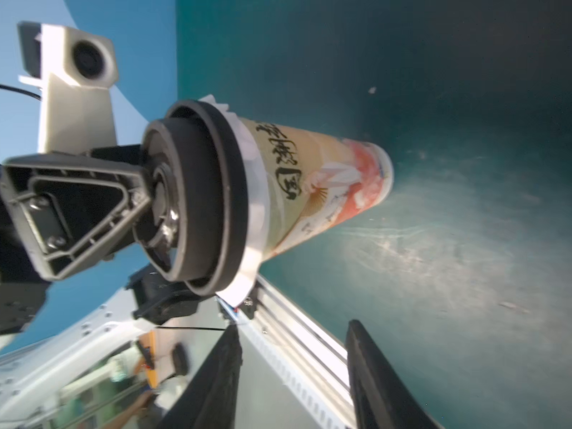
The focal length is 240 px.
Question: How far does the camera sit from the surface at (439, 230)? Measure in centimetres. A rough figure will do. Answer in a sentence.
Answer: Measured from the camera, the surface at (439, 230) is 20 cm away.

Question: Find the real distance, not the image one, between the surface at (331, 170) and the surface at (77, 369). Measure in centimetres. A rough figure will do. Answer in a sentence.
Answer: The Euclidean distance from the surface at (331, 170) to the surface at (77, 369) measures 46 cm.

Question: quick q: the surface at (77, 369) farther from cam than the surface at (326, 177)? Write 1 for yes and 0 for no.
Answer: 1

